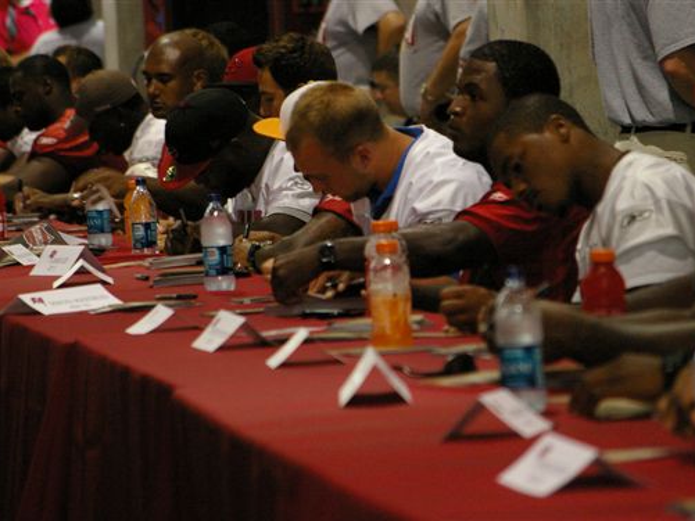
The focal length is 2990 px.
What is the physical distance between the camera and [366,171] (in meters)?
6.90

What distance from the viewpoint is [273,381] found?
481 cm

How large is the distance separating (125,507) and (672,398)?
1.66m

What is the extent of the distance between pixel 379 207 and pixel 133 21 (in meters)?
11.8

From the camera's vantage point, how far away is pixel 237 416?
4.32 metres

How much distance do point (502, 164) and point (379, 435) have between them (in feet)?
5.94

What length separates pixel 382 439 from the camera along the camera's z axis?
12.9 feet

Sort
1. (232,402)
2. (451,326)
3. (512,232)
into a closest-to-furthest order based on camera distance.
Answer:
(232,402)
(451,326)
(512,232)

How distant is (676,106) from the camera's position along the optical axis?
8.16 metres

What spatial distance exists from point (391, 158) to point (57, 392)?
4.62 feet

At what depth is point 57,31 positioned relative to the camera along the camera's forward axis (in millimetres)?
17306

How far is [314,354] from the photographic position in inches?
206

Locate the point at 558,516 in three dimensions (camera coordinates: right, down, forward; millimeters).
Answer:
(224, 272, 3173)

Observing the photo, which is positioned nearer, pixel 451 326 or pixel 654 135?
pixel 451 326

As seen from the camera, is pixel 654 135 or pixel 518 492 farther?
pixel 654 135

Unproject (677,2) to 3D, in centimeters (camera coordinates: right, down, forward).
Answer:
(86, -68, 781)

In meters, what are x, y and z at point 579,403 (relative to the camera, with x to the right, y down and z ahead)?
(0.31, 0.19, 4.03)

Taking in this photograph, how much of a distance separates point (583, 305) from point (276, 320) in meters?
0.99

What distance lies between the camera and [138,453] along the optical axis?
512cm

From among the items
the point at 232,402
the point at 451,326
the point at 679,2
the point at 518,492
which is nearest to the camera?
the point at 518,492

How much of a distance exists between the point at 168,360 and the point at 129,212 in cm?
407

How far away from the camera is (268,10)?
18.0 metres
